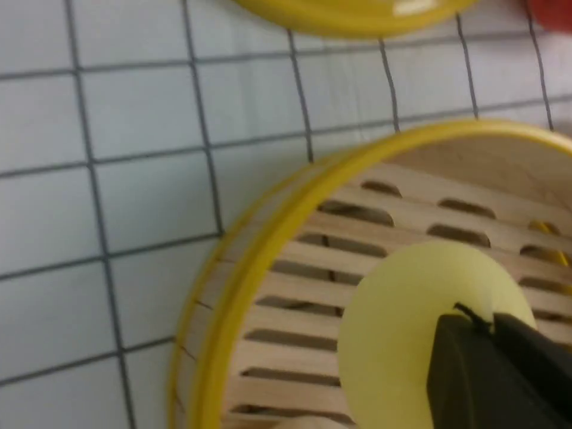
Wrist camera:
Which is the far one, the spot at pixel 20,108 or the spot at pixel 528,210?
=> Farther: the spot at pixel 528,210
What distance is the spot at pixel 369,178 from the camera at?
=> The camera is 23.4 cm from the spot at pixel 369,178.
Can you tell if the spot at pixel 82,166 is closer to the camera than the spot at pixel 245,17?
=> yes
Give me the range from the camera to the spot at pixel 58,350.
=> It's about 21.0 cm away.
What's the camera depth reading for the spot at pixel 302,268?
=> 22.7 cm or so.
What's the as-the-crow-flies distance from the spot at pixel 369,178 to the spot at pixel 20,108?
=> I get 14.7 cm.
